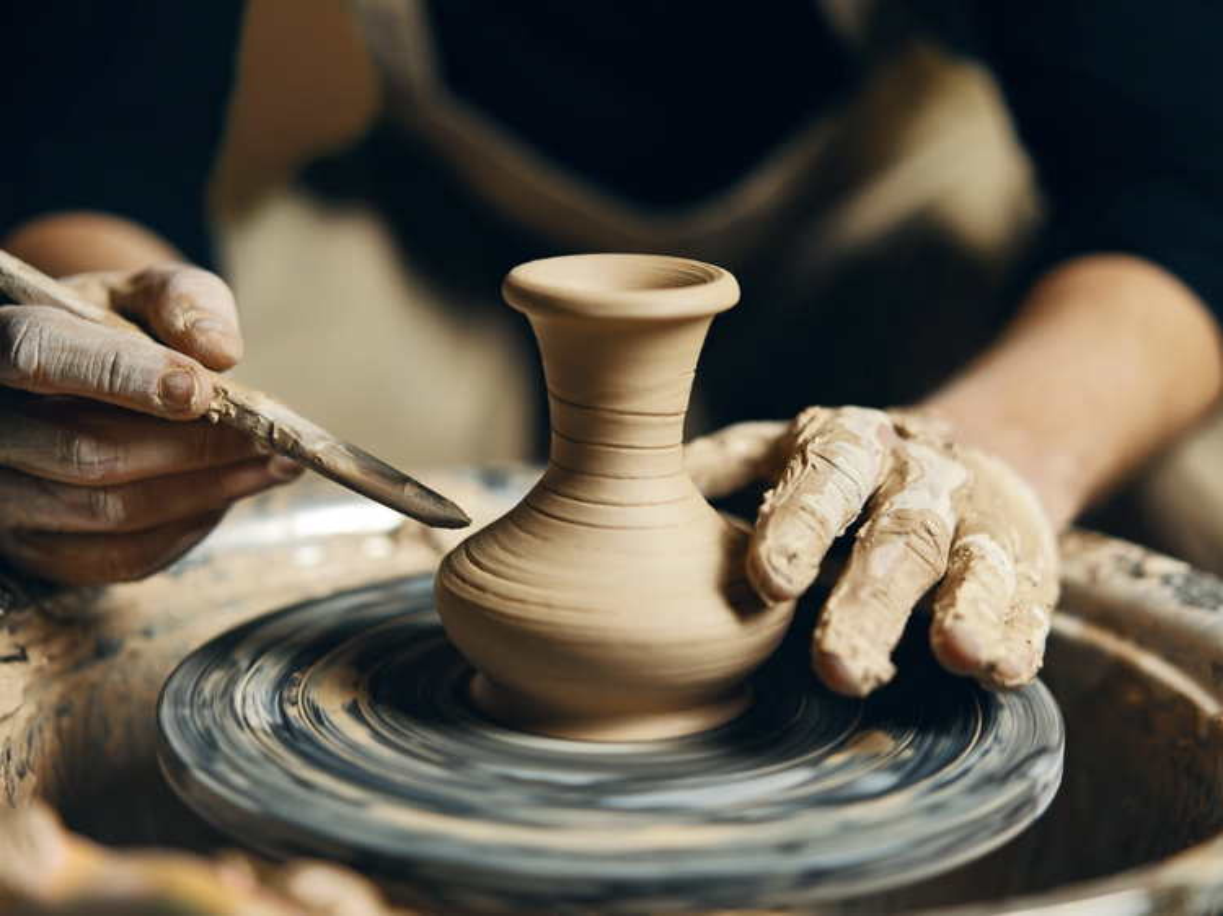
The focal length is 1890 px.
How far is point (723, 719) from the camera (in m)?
0.563
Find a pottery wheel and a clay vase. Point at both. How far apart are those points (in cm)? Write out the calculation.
Pottery wheel: at (591, 814), depth ~ 50.1 cm
Clay vase: at (612, 525), depth ~ 54.6 cm
Gap across the image ~ 7.5 cm
Depth gap = 54.6 - 50.1 = 4.5 cm
Total distance = sqrt(gap across the image**2 + depth gap**2) = sqrt(7.5**2 + 4.5**2) = 8.7 cm
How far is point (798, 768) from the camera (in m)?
0.531
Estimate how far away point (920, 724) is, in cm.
56.2
